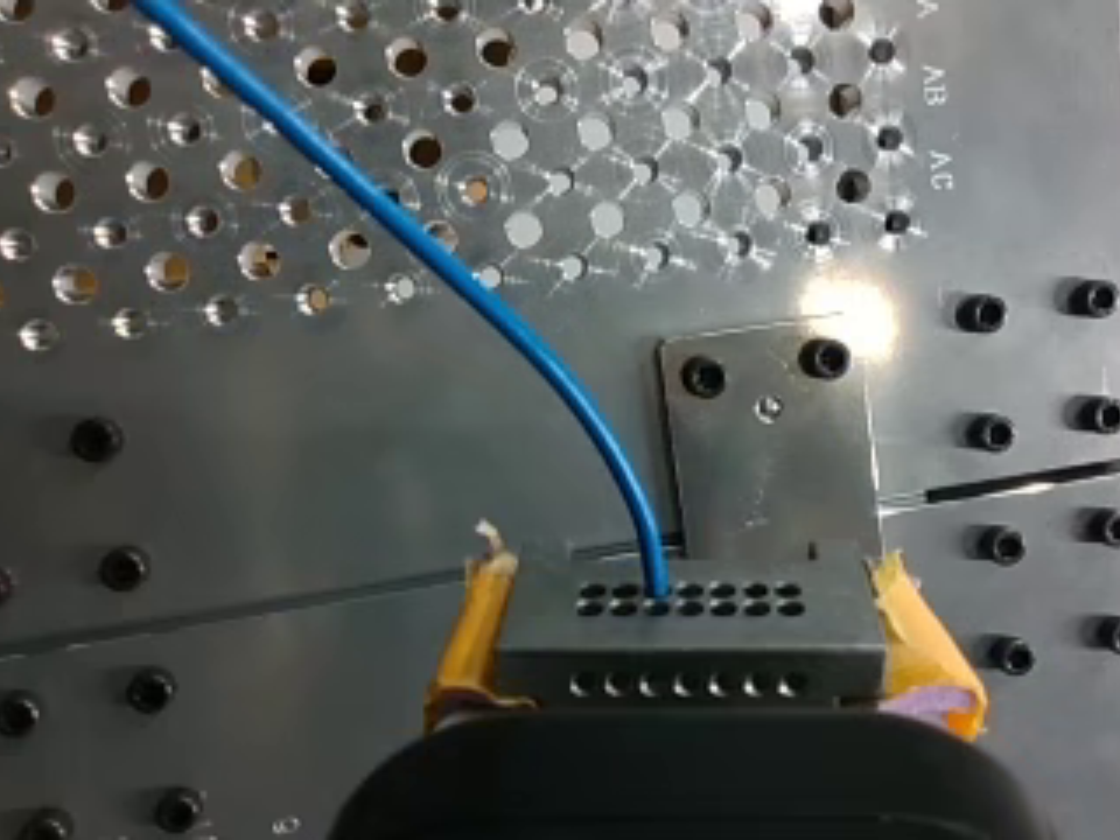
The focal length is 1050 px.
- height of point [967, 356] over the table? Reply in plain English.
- Its height is 0.000 m.
